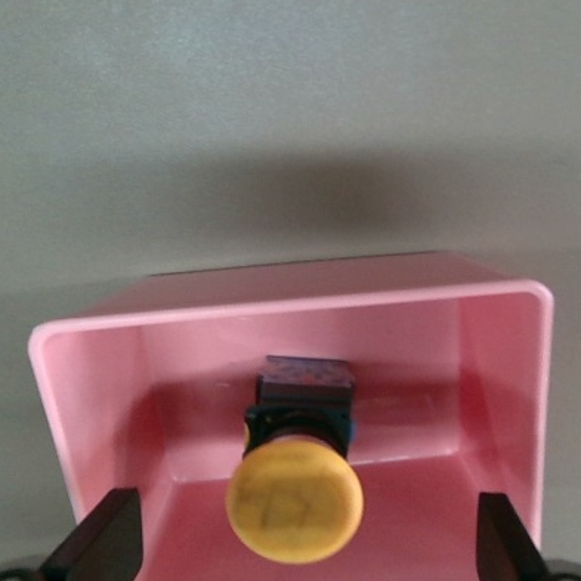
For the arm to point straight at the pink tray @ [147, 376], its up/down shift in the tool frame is 21 millimeters up.
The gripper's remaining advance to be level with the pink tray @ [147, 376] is 66 millimeters.
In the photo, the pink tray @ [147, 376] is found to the left of the gripper.
